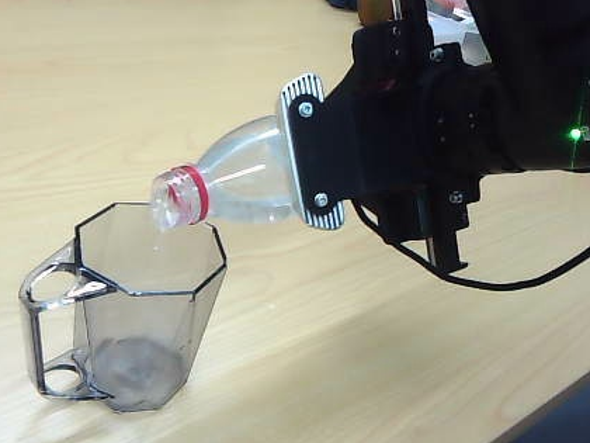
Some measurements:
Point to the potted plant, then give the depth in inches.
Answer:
I can't answer that: there isn't a potted plant in the photo.
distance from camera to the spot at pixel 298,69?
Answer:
It's about 34.7 inches away.
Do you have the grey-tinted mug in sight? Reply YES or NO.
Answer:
YES
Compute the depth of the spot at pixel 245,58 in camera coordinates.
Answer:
It's 34.2 inches away.
